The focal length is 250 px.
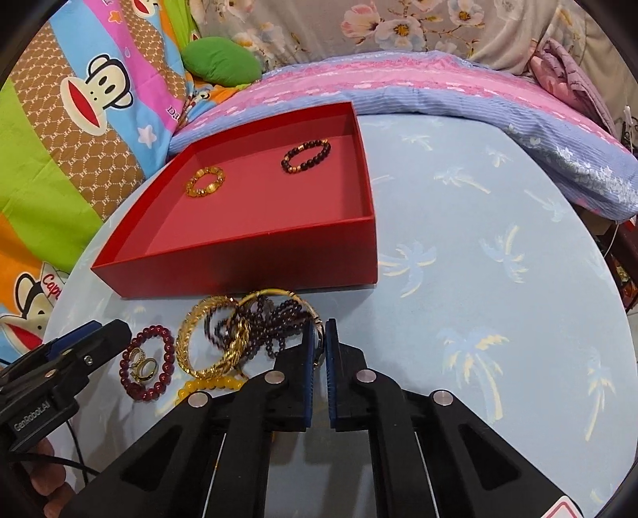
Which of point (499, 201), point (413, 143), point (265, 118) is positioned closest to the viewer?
point (499, 201)

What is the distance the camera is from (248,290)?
0.155m

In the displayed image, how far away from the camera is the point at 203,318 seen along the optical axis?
0.513 feet

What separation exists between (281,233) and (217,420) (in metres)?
0.083

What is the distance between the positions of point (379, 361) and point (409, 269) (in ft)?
0.200

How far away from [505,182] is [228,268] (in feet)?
0.826

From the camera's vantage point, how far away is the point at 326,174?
23.4 cm

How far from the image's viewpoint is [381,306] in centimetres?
13.6

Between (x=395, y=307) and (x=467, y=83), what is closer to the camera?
(x=395, y=307)

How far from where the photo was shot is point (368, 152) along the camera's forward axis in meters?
0.253

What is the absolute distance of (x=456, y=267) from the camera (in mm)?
139

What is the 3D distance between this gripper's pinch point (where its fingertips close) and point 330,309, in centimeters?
1.8

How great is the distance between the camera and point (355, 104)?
333 mm

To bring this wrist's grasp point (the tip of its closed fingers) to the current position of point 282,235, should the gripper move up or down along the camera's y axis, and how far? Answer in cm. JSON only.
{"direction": "up", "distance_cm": 5.2}

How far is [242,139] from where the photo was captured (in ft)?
0.979

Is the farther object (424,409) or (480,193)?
(480,193)

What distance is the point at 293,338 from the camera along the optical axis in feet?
0.433

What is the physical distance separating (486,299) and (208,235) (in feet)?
0.748

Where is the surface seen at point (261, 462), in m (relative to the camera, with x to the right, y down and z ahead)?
(-0.015, 0.048, 0.046)

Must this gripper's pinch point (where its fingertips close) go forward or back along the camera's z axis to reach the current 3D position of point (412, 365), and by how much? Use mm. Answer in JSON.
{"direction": "back", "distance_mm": 18}

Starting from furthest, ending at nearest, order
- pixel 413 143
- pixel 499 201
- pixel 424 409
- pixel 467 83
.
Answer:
pixel 467 83, pixel 413 143, pixel 499 201, pixel 424 409

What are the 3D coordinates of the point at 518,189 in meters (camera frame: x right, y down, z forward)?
(0.190, -0.076, 0.172)

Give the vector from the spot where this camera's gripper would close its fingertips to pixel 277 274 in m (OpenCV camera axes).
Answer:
(-0.025, -0.033, 0.009)

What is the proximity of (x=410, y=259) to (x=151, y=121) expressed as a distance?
0.607 meters

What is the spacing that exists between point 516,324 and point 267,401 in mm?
135

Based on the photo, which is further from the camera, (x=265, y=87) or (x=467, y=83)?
(x=265, y=87)

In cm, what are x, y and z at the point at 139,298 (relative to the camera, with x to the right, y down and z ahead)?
(-17.1, 2.9, 18.6)
